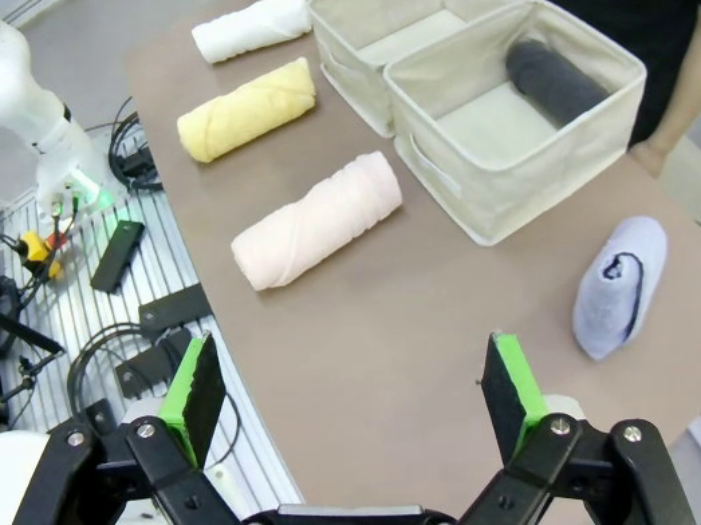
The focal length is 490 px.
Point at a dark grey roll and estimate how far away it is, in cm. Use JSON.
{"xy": [543, 75], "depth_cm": 62.6}
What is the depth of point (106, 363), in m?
0.749
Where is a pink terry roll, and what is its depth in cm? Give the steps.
Pixel: (302, 233)
Edges: (243, 272), (393, 174)
Apparent size = sqrt((393 - 243)^2 + (272 - 174)^2) = 179 px
Real size: about 21.4 cm
Distance from the camera = focal length * real size / apparent size = 490 * 21.4 / 179 = 58.6 cm
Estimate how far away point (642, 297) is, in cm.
40.3
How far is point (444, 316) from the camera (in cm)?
54.7
